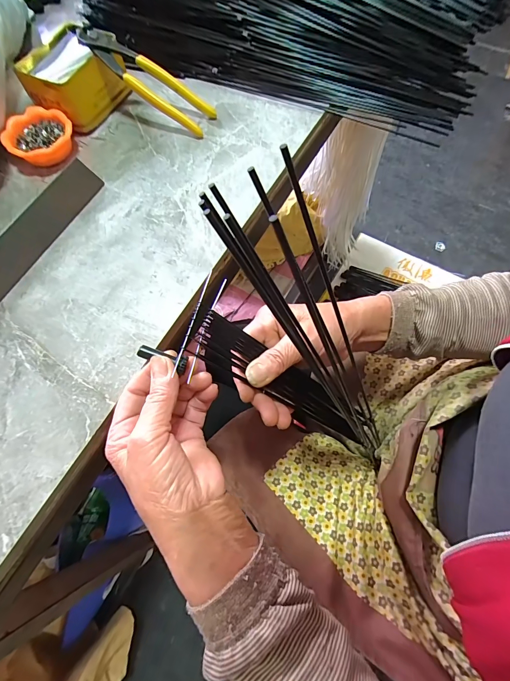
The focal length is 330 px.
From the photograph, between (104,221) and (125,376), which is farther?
(104,221)

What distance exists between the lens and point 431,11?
1.519 ft

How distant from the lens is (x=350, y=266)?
4.137ft

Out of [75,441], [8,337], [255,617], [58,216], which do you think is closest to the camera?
[255,617]

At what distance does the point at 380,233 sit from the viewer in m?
1.341

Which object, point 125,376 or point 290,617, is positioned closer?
point 290,617

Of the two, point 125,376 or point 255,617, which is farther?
point 125,376

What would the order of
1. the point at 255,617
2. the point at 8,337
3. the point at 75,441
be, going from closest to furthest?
the point at 255,617
the point at 75,441
the point at 8,337

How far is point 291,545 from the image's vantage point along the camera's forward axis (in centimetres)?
37.0

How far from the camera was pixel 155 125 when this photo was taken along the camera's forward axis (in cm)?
42.6

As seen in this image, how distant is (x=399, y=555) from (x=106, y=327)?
1.227 ft

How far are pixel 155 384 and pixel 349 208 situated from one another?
0.928 metres

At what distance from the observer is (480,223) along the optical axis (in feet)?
4.520

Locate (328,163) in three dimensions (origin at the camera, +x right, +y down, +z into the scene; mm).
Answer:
(196, -470, 864)

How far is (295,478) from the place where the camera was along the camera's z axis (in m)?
0.399

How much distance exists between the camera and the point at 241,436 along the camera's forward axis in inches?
16.82

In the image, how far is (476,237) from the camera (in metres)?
1.342

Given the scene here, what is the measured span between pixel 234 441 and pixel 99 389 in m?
0.196

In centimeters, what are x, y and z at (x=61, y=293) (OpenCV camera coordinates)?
(-19.4, -4.7, 32.6)

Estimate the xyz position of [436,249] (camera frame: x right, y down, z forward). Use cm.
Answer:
(72.2, -36.2, 129.7)

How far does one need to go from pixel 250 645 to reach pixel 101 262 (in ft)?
1.118

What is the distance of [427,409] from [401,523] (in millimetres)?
121

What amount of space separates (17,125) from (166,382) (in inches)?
15.77
